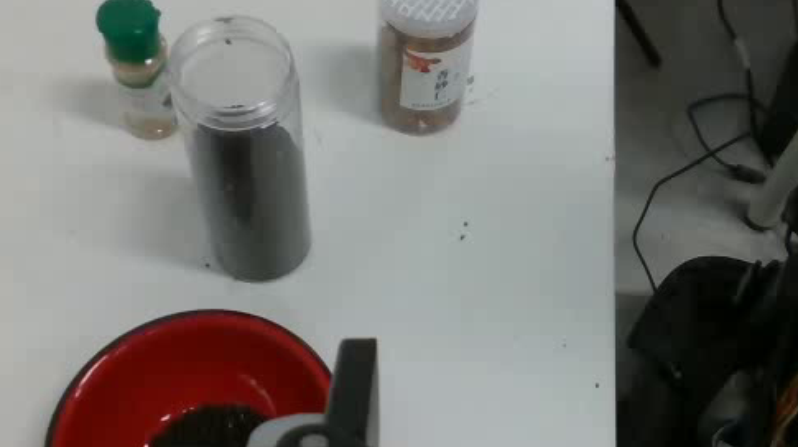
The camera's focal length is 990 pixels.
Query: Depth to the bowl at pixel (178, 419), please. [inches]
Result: Approx. 22.8 inches
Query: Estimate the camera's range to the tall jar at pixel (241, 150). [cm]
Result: Approx. 51.1 centimeters
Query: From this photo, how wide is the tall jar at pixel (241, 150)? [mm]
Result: Approx. 60 millimeters
